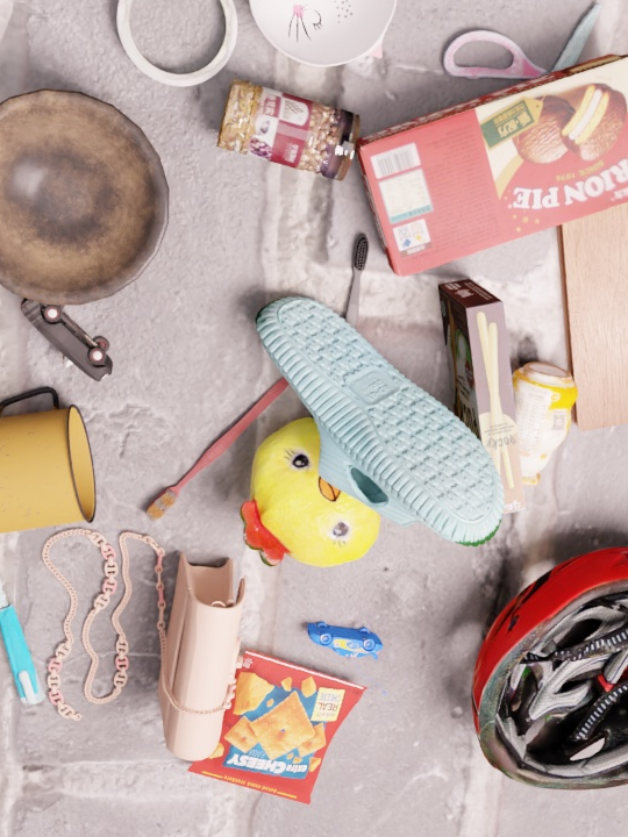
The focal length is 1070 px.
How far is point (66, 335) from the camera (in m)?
0.870
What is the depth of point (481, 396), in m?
0.921
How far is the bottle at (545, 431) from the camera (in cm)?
97.6
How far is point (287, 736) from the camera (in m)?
1.024
